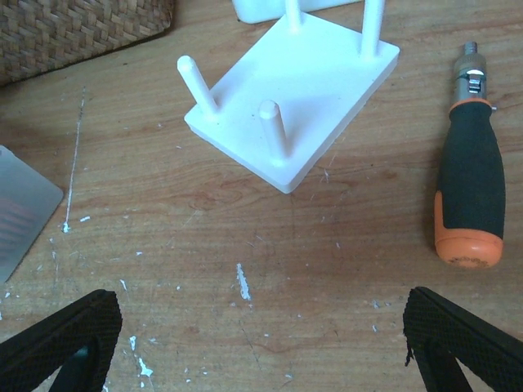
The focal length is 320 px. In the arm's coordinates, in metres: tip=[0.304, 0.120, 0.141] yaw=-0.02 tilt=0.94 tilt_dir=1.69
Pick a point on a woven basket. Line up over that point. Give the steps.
Woven basket: pixel (47, 34)
Spot straight below the gripper: (300, 328)
Gap right in the picture ≈ -0.244 m
Gap up in the picture ≈ 0.280 m
Picture right, in the arm's axes = (cos(yaw), sin(yaw)) = (cos(-0.02), sin(-0.02)) = (1.000, -0.020)
Picture up, in the arm's axes = (-sin(yaw), cos(yaw)) = (0.020, 1.000)
Move = gap right × picture right + gap up × picture up = -0.244 × (1.000, -0.020) + 0.280 × (0.020, 1.000) = (-0.238, 0.285) m
New position = tip + move = (0.304, 0.120) + (-0.238, 0.285) = (0.066, 0.405) m
Distance to move = √((-0.238)² + 0.285²) = 0.371 m
Lined up before the move (within 0.02 m)? 0.371 ≥ 0.02, so no
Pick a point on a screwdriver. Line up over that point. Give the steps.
Screwdriver: pixel (469, 199)
Spot straight below the gripper: (300, 328)
Gap right in the picture ≈ 0.107 m
Gap up in the picture ≈ 0.067 m
Picture right, in the arm's axes = (cos(yaw), sin(yaw)) = (cos(-0.02), sin(-0.02)) = (1.000, -0.020)
Picture up, in the arm's axes = (-sin(yaw), cos(yaw)) = (0.020, 1.000)
Move = gap right × picture right + gap up × picture up = 0.107 × (1.000, -0.020) + 0.067 × (0.020, 1.000) = (0.108, 0.065) m
New position = tip + move = (0.304, 0.120) + (0.108, 0.065) = (0.412, 0.185) m
Distance to move = √(0.108² + 0.065²) = 0.126 m
Lined up before the move (within 0.02 m)? 0.126 ≥ 0.02, so no
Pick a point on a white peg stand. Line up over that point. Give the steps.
White peg stand: pixel (315, 64)
Spot straight below the gripper: (300, 328)
Gap right in the picture ≈ 0.026 m
Gap up in the picture ≈ 0.213 m
Picture right, in the arm's axes = (cos(yaw), sin(yaw)) = (cos(-0.02), sin(-0.02)) = (1.000, -0.020)
Picture up, in the arm's axes = (-sin(yaw), cos(yaw)) = (0.020, 1.000)
Move = gap right × picture right + gap up × picture up = 0.026 × (1.000, -0.020) + 0.213 × (0.020, 1.000) = (0.030, 0.212) m
New position = tip + move = (0.304, 0.120) + (0.030, 0.212) = (0.334, 0.332) m
Distance to move = √(0.030² + 0.212²) = 0.214 m
Lined up before the move (within 0.02 m)? 0.214 ≥ 0.02, so no
